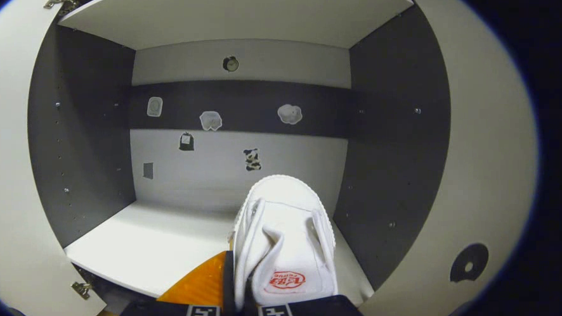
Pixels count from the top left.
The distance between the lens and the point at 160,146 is 389 millimeters.
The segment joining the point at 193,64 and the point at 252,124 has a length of 195 millimeters.
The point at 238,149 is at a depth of 403 millimeters.
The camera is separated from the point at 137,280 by 170 millimeters.
